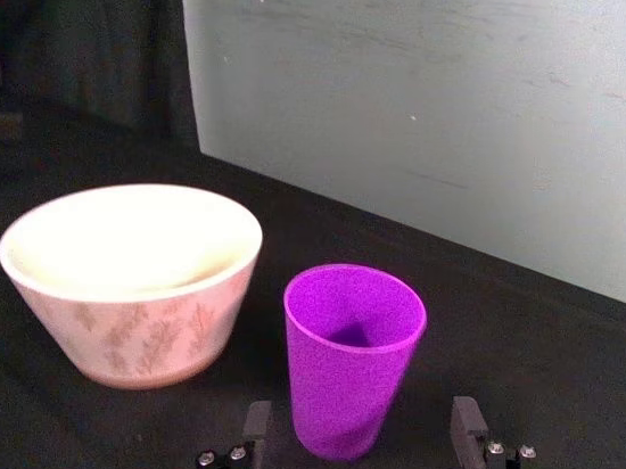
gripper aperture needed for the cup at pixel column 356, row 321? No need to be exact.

approximately 5 centimeters

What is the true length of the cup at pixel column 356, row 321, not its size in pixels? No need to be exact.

approximately 10 centimeters

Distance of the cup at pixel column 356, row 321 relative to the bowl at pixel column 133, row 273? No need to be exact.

approximately 17 centimeters

